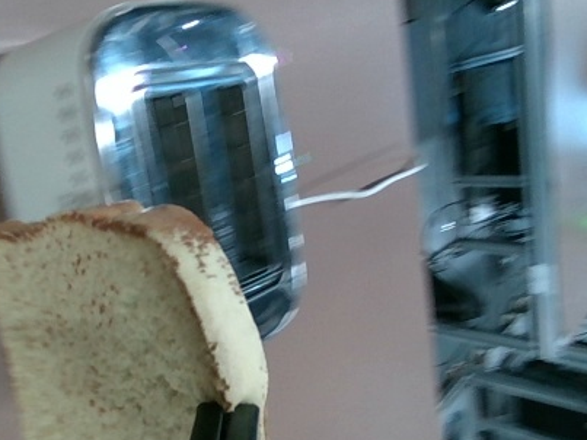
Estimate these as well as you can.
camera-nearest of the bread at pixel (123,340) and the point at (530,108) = The bread at pixel (123,340).
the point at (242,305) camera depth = 16.0 cm.
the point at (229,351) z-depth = 15.2 cm.
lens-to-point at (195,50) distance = 34.9 cm.
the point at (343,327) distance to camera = 79.2 cm.
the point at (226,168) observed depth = 39.6 cm.
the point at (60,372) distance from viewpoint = 19.4 cm.
